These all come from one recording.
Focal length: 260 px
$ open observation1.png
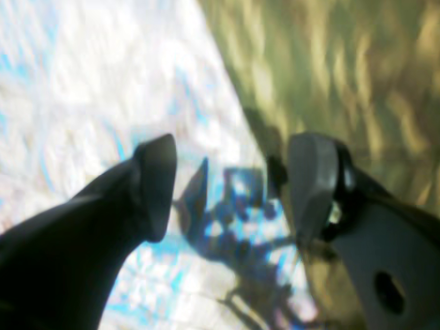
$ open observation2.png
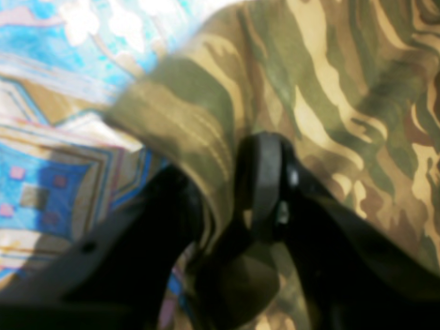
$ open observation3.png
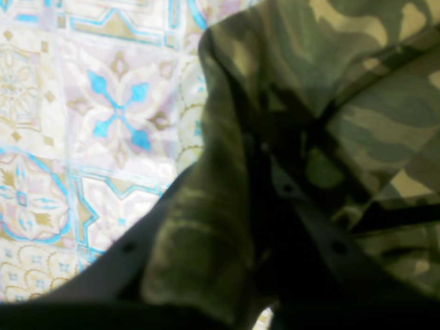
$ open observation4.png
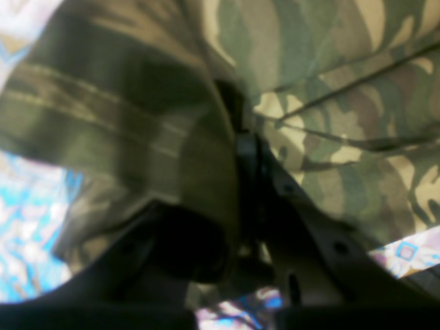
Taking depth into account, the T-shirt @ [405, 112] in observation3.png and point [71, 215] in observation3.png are 24.0 cm apart.
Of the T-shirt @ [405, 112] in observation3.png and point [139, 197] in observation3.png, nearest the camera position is the T-shirt @ [405, 112] in observation3.png.
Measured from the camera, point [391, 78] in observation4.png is 13.3 cm away.
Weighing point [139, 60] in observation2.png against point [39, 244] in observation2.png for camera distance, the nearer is point [39, 244] in observation2.png.
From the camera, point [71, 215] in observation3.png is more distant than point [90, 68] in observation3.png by 4.0 cm.
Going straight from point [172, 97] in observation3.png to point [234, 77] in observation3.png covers 5.7 cm.
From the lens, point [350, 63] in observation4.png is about 13.2 cm away.
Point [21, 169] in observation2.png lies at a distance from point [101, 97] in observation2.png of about 4.8 cm.
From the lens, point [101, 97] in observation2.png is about 13.4 cm away.
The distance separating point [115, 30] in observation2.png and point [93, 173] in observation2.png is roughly 7.6 cm.
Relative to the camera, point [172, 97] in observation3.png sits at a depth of 16.9 cm.
